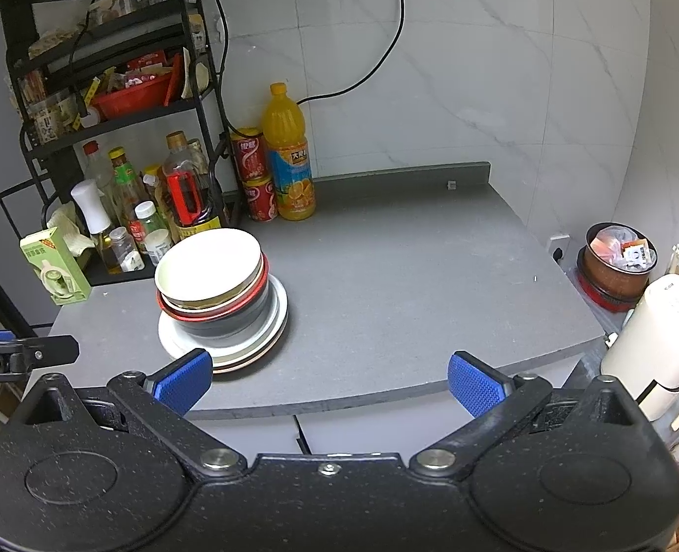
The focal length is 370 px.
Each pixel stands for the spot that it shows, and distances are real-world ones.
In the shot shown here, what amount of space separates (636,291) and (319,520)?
999 mm

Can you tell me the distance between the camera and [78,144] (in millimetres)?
616

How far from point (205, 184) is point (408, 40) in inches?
18.37

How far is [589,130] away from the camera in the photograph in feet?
2.429

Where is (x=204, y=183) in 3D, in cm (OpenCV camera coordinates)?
(-22.3, -15.2, 56.3)

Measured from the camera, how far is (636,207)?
0.821 meters

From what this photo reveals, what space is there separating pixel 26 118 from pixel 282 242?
1.901 feet

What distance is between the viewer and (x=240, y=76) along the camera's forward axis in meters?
0.602

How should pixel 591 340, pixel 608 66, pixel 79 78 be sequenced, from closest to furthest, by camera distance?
pixel 591 340
pixel 79 78
pixel 608 66

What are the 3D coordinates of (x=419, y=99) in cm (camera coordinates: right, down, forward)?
(16.5, -35.8, 67.4)

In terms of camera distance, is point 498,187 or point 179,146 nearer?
point 179,146

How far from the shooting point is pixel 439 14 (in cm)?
55.6

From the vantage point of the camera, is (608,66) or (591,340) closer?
(591,340)

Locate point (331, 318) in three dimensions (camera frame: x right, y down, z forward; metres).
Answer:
(-0.011, 0.062, 0.530)

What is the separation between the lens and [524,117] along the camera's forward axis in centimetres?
71.4

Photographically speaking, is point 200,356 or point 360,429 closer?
point 200,356

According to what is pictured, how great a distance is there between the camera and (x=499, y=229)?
659 mm

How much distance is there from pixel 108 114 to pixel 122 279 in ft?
1.036

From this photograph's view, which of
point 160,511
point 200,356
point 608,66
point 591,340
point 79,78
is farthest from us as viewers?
point 608,66

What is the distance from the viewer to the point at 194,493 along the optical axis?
0.155 ft

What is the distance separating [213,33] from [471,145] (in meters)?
0.591

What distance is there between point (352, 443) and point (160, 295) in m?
0.365

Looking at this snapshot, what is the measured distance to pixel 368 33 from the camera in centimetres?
57.6
